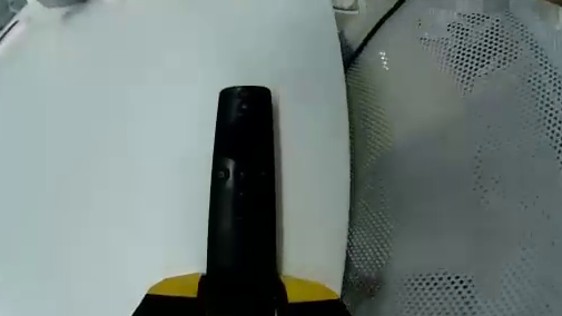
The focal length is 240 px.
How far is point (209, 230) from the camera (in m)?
0.123
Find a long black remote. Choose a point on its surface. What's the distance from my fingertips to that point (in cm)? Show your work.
Where the fingertips would meet: pixel (242, 248), depth ≈ 12.4 cm
Long black remote: pixel (242, 283), depth ≈ 10.8 cm
Forward = object depth - fingertip depth = 10.8 - 12.4 = -1.6 cm
Right of the fingertips ≈ 0.0 cm
Down from the fingertips ≈ 1.3 cm
Distance = √(forward² + right² + down²) = √((-1.6)² + 0.0² + 1.3²) = 2.1 cm
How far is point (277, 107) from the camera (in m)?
0.167
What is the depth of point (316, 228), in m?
0.130
